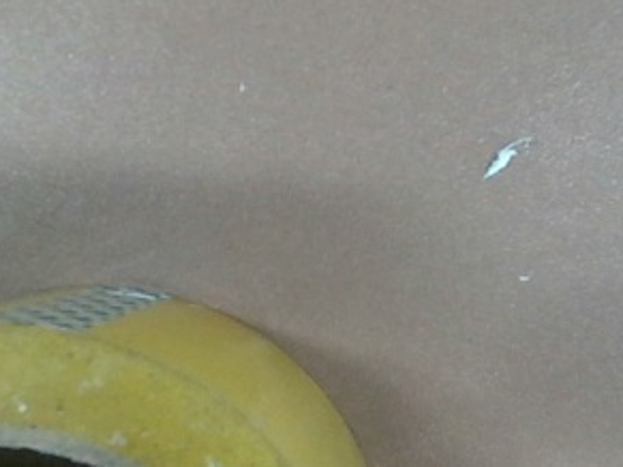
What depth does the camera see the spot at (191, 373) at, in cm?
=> 11.5 cm from the camera.
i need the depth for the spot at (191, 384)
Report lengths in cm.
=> Its depth is about 11.2 cm.
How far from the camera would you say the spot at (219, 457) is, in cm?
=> Estimated at 11.2 cm.
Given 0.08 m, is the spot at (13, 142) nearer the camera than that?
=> No
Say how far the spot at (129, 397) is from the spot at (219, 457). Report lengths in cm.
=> I get 1.4 cm.
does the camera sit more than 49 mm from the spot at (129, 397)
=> Yes
